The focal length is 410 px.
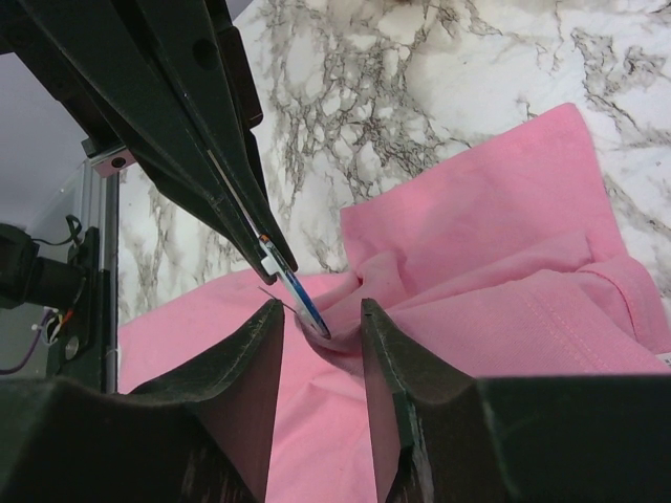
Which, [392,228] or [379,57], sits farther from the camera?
[379,57]

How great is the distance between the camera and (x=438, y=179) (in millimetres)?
302

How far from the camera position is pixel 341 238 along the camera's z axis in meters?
0.338

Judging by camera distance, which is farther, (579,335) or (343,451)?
(343,451)

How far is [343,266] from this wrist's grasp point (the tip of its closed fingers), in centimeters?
17.8

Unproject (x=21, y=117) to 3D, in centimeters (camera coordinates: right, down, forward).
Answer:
(-50.9, -21.8, 65.3)

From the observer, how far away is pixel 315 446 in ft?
0.944

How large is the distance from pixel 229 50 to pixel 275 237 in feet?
0.259

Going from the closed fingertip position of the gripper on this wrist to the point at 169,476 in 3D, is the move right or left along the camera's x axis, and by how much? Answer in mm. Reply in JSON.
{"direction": "left", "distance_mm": 17}

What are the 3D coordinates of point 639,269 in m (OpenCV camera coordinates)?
(0.146, 0.008, 0.198)

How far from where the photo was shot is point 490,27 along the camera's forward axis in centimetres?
32.2

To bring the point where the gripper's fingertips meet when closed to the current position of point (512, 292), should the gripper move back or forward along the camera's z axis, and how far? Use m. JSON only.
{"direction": "forward", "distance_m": 0.020}

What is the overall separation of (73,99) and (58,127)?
662mm

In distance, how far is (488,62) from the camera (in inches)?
12.31

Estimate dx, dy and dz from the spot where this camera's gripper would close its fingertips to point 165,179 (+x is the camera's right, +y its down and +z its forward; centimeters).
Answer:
(-7.0, -5.2, 3.0)

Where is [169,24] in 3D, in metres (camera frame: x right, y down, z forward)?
(-0.052, -0.070, 0.125)

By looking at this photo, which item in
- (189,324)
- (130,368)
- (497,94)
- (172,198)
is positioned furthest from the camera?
(130,368)

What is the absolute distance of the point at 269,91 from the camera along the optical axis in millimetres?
473

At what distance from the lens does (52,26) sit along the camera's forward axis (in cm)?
11.2

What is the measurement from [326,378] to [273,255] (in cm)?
17.1

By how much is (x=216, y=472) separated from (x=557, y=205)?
246 mm

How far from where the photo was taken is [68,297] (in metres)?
0.543

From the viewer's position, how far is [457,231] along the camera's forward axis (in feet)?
0.919

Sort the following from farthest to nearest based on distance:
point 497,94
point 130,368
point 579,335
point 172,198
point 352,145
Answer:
point 130,368 → point 352,145 → point 497,94 → point 172,198 → point 579,335

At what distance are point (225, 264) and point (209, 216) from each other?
0.249m

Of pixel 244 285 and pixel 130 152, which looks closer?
pixel 130 152

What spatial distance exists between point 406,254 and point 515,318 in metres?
0.137
